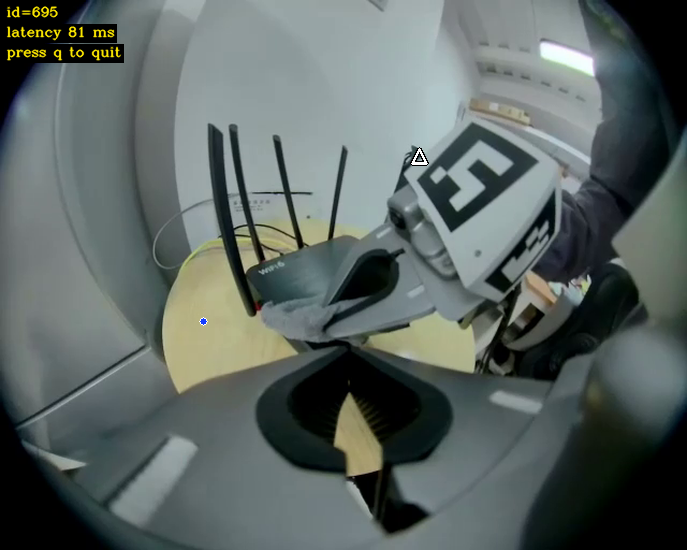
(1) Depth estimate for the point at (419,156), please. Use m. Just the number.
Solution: 0.837
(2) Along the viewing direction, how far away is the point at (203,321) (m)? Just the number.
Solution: 0.165
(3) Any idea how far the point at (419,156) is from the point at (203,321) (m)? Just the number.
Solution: 1.227
